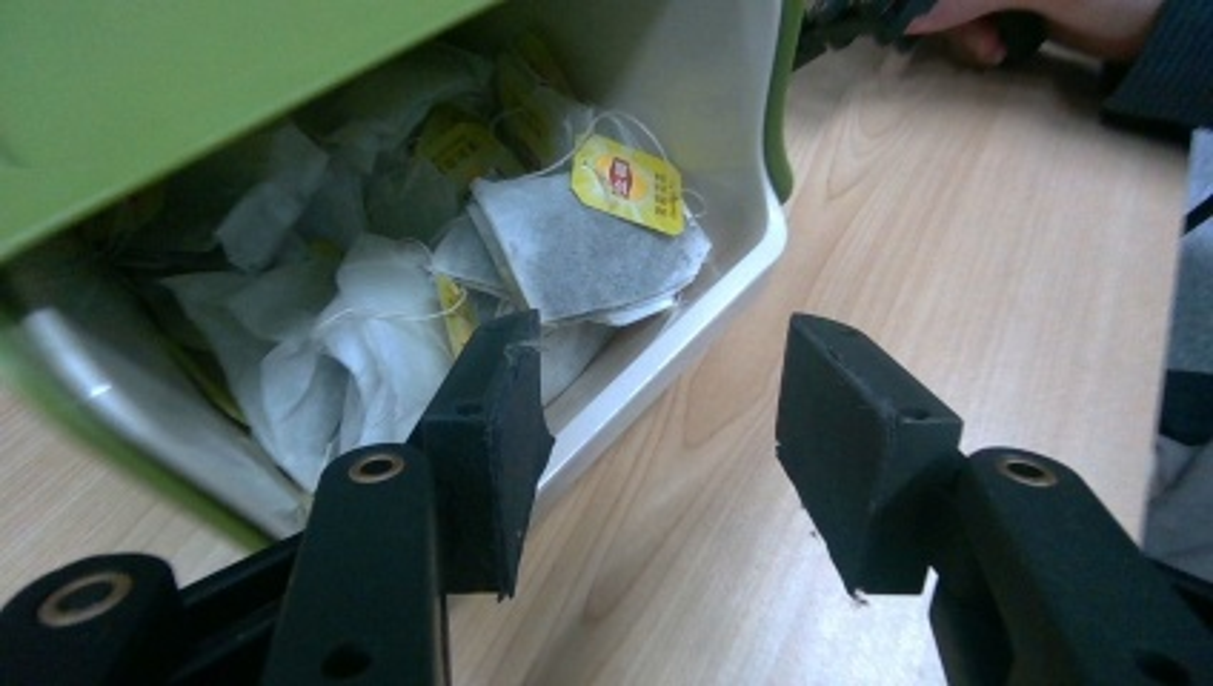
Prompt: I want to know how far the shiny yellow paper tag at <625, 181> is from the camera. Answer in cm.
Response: 16 cm.

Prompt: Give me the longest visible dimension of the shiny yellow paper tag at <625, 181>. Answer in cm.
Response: 3 cm.

